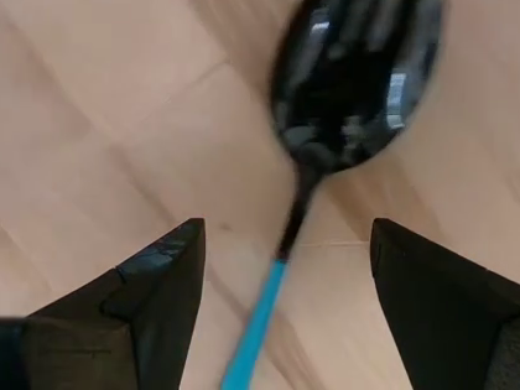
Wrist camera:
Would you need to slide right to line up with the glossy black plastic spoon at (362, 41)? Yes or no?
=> Yes.
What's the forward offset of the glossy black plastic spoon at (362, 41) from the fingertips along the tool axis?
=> 0.006 m.
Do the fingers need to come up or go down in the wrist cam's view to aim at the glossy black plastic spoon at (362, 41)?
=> Up.
